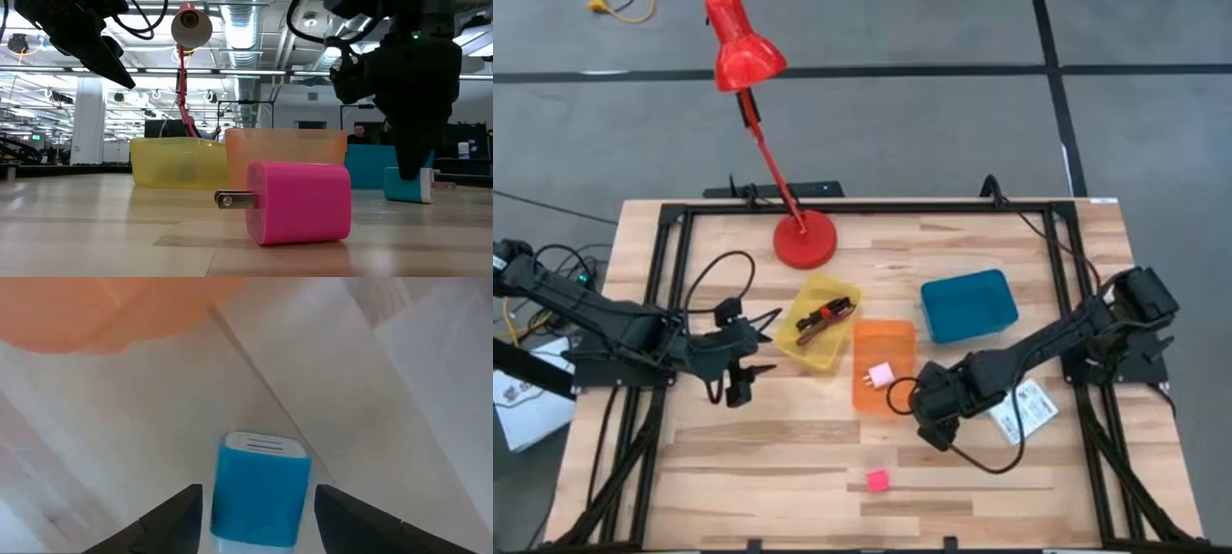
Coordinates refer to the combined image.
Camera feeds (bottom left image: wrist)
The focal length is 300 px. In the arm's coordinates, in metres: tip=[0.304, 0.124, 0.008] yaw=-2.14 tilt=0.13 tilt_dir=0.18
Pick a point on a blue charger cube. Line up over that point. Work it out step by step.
Blue charger cube: pixel (260, 502)
Where the gripper would land: (261, 494)
Error right in the image: about -0.001 m
Error up in the image: about 0.001 m
Image right, in the arm's axes = (cos(yaw), sin(yaw)) = (cos(-2.14), sin(-2.14)) = (-0.539, -0.842)
Image up, in the arm's axes = (-sin(yaw), cos(yaw)) = (0.842, -0.539)
Move = error right * image right + error up * image up = -0.001 * (-0.539, -0.842) + 0.001 * (0.842, -0.539) = (0.001, 0.000) m
Target = tip + move = (0.304, 0.124) + (0.001, 0.000) = (0.305, 0.124) m
Length of the move = sqrt(0.001^2 + 0.000^2) = 0.001 m
Lined up to begin with (within 0.02 m)? 0.001 < 0.02, so yes
